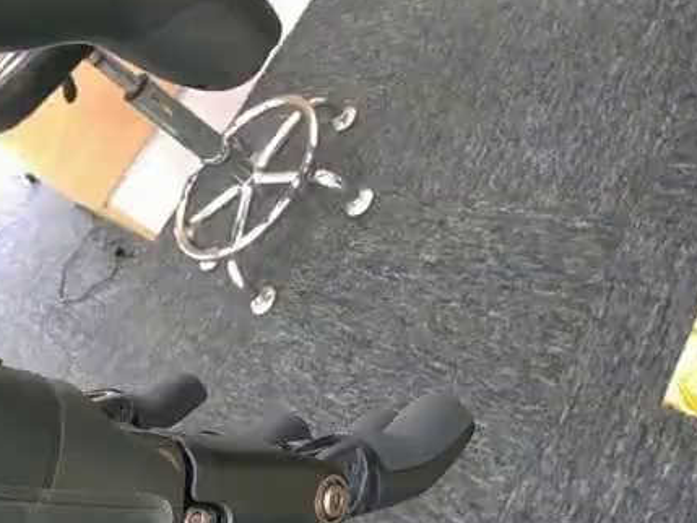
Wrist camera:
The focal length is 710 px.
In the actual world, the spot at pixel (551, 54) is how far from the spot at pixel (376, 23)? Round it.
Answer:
Approximately 38 centimetres
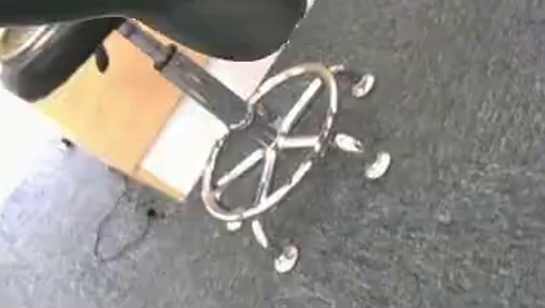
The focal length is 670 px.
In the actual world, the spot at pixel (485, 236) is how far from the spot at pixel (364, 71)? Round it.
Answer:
Approximately 43 centimetres
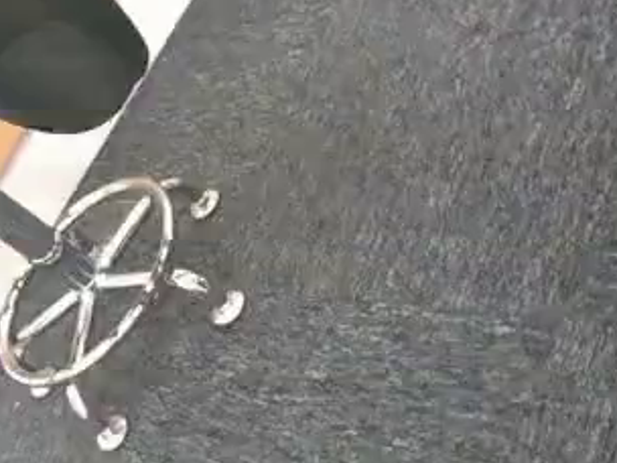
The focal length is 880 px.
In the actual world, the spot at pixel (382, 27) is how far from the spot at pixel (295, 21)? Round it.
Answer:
Approximately 16 centimetres
